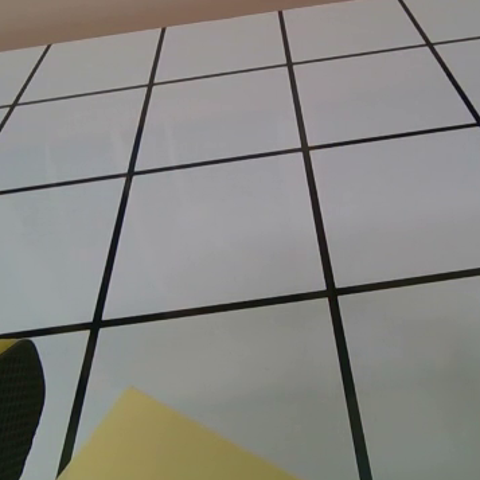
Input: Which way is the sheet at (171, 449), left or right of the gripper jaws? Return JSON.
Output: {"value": "left"}
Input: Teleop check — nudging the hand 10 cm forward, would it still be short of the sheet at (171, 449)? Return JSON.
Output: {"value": false}
